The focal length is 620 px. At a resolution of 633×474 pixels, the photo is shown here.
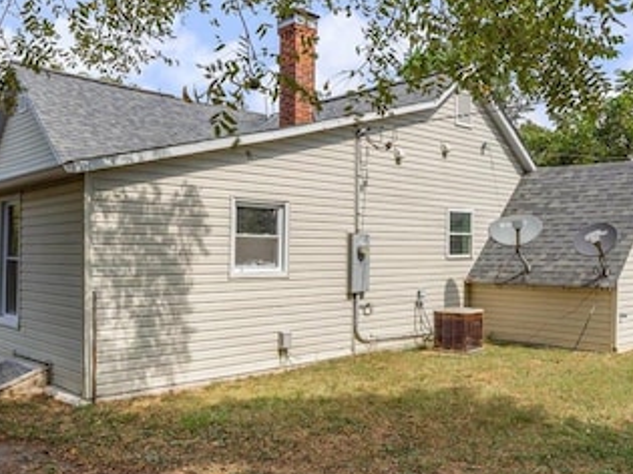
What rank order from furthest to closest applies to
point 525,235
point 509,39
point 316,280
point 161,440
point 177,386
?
point 525,235 > point 316,280 > point 177,386 > point 161,440 > point 509,39

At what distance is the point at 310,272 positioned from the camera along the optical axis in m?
9.71

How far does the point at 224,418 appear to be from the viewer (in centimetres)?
670

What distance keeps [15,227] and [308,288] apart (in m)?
4.65

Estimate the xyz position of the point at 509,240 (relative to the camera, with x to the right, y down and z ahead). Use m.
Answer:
(3.71, 0.07, 11.78)

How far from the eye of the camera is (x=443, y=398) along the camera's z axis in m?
7.57

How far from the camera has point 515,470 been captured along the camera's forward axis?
5037 mm

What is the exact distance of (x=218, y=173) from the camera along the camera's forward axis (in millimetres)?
8601

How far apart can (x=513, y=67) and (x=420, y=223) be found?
6.86m

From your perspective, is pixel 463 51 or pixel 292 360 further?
pixel 292 360

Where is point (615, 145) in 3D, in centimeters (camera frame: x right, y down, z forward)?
(1167, -354, 2396)

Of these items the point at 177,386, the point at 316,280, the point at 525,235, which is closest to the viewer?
the point at 177,386

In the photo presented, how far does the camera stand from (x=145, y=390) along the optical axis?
25.9 feet

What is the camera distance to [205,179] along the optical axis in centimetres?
847

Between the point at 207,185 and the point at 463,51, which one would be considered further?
the point at 207,185

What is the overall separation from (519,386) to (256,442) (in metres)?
4.02

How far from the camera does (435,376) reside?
8840mm

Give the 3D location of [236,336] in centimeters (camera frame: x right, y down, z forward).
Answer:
(-115, 144, 881)

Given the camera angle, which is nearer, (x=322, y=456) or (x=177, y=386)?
(x=322, y=456)

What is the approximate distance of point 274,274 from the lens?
921 centimetres

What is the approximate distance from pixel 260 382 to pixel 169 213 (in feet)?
8.64

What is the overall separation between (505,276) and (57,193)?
8.29 m

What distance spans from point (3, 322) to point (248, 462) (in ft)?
19.5
